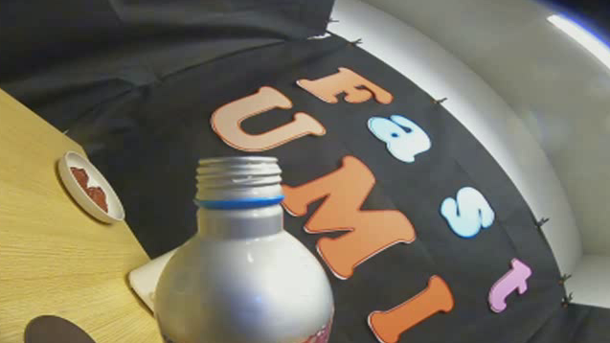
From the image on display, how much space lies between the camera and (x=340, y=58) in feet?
3.800

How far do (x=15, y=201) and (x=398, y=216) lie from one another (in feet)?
2.929

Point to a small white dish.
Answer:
[89, 186]

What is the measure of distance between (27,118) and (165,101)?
53.5 centimetres

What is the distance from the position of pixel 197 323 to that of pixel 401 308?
851 mm

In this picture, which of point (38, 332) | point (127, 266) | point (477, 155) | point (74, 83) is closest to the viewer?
point (38, 332)

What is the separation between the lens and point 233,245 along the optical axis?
0.308ft

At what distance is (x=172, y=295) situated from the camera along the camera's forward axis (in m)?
0.085

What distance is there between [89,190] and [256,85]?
0.682 m

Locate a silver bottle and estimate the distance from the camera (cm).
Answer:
(241, 301), 8.2 cm

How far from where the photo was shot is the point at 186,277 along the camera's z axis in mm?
88

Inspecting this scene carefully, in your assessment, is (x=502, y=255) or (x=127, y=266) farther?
(x=502, y=255)

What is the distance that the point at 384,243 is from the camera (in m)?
0.851

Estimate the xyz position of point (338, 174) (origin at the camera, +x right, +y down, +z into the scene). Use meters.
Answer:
(0.099, 0.008, 0.926)

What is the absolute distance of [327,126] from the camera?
0.997 metres

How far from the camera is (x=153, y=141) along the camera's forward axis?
0.903 meters

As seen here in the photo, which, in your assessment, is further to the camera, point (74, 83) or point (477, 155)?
point (477, 155)

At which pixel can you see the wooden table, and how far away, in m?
(21, 253), 0.215 m

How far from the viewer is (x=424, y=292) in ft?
2.632

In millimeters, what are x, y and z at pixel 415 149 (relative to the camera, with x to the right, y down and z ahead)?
(365, -98, 1004)
